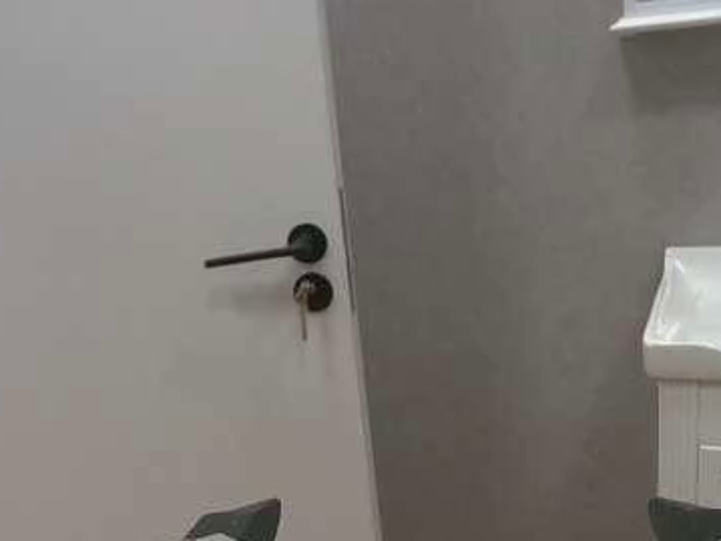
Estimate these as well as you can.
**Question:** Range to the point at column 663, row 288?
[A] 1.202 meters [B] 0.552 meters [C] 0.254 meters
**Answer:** A

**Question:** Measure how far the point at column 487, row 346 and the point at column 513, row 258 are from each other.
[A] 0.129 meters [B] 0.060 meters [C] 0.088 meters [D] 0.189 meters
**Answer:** D

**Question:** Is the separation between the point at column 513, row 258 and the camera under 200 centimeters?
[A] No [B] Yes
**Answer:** B

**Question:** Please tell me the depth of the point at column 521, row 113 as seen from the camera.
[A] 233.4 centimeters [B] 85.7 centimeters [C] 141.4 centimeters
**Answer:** C

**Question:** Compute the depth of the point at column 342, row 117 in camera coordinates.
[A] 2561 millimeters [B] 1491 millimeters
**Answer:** B

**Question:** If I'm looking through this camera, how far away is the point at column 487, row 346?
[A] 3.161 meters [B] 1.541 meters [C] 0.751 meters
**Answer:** B

